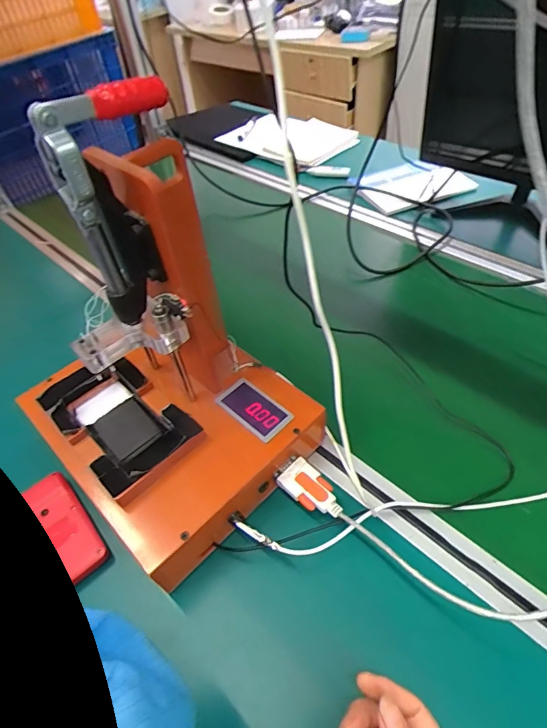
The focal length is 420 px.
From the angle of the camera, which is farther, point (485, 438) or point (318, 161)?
point (318, 161)

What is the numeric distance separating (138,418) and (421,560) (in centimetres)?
31.3

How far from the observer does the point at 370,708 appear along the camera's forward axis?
0.932ft

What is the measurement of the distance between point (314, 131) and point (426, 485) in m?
1.020

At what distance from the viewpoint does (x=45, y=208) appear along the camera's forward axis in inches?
43.28

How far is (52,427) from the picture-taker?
435mm

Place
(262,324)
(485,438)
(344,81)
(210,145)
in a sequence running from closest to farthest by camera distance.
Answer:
(485,438) → (262,324) → (210,145) → (344,81)

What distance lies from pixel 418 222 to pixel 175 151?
60.4 centimetres

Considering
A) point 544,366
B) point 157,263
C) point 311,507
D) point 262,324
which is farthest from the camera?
point 262,324

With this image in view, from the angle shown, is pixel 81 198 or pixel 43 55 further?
pixel 43 55

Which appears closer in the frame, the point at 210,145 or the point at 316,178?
the point at 316,178

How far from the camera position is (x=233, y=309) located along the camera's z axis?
0.838 metres

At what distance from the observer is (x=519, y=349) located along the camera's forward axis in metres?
0.601

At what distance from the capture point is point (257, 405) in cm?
44.6

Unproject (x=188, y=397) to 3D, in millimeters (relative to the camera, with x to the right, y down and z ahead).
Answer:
(-92, 37, 463)

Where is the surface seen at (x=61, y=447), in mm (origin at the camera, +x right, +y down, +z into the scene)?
(-211, 83, 420)

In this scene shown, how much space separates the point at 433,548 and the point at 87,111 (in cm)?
46.4

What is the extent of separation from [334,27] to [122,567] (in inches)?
91.21

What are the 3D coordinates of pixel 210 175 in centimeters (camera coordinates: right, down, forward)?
(-17.4, -52.3, 117.8)

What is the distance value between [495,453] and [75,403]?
1.520 ft

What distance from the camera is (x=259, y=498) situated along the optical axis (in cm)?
42.5

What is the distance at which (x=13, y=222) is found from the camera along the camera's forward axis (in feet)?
3.122

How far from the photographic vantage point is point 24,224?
92.2 centimetres
